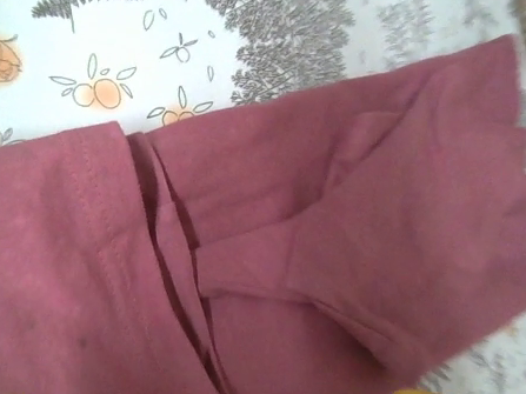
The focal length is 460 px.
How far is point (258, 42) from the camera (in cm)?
22.7
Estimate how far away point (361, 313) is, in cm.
20.1
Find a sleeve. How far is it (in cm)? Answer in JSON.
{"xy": [318, 271], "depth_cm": 19.6}
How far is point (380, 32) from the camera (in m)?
0.262
